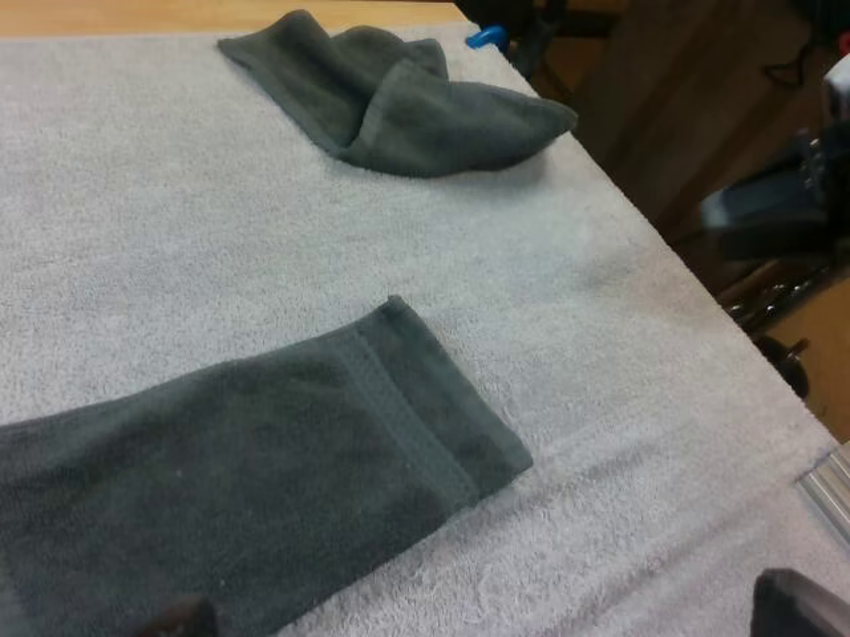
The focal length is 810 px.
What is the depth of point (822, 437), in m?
0.619
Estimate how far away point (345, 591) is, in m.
0.396
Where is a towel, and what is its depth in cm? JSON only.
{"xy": [253, 483], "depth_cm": 40.7}
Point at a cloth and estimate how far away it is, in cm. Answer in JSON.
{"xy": [373, 96], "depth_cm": 60.8}
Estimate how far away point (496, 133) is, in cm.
63.1
